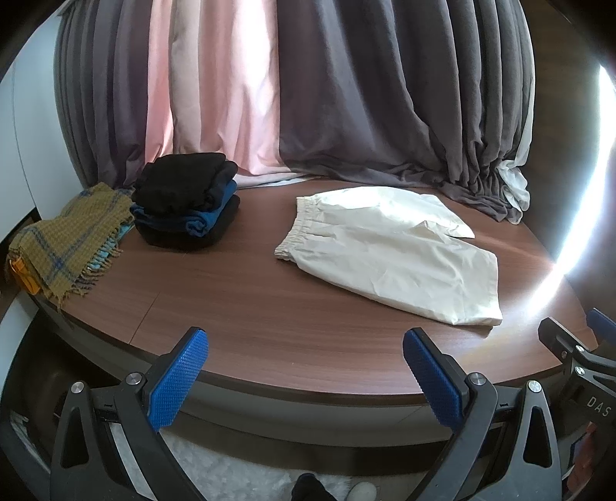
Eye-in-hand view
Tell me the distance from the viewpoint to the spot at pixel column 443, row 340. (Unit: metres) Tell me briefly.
Somewhere near 0.266 m.

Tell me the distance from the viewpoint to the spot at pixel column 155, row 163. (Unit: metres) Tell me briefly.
Somewhere near 0.453 m.

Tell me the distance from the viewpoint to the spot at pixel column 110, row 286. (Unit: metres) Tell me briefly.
Somewhere near 0.392 m.

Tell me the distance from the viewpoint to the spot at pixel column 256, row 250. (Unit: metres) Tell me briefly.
Somewhere near 0.448 m.

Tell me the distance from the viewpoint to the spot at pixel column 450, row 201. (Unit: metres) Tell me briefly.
Somewhere near 0.577 m.

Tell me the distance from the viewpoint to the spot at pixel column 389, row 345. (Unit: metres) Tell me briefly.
Somewhere near 0.275 m.

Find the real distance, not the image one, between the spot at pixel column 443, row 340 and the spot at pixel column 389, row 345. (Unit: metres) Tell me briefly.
About 0.078 m, straight-line.

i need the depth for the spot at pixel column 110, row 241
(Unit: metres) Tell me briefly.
Close to 0.489 m.

